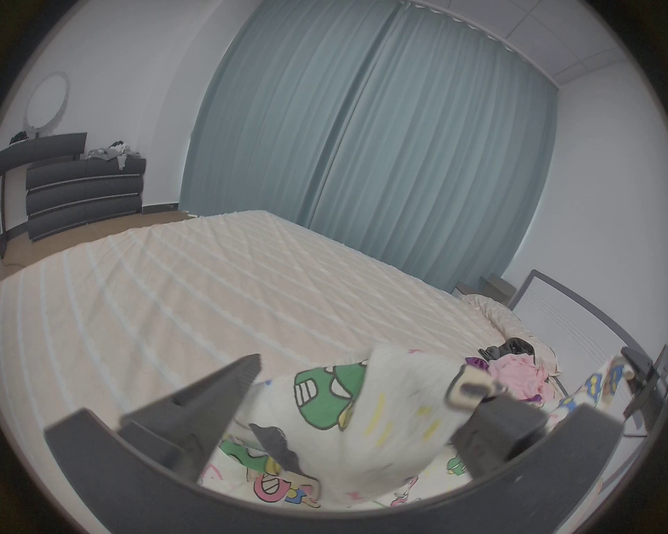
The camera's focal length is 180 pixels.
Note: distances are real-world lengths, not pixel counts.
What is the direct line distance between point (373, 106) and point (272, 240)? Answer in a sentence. The distance of point (373, 106) from point (272, 240) is about 120.9 centimeters.
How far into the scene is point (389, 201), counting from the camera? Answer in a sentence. The distance between the camera and point (389, 201) comes out to 122.1 centimeters.
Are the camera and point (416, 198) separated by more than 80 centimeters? Yes
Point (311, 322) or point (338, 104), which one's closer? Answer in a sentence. Comparing how far point (338, 104) and point (311, 322) are from the camera, the nearer is point (311, 322).
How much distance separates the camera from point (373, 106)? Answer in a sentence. Point (373, 106) sits 101.8 centimeters from the camera.
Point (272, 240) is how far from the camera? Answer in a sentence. The depth of point (272, 240) is 73.2 centimeters.
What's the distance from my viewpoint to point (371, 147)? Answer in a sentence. Relative to the camera, point (371, 147) sits at a depth of 112.6 centimeters.
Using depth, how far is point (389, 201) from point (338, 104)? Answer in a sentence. The vector from point (389, 201) to point (338, 104) has a length of 82.9 centimeters.
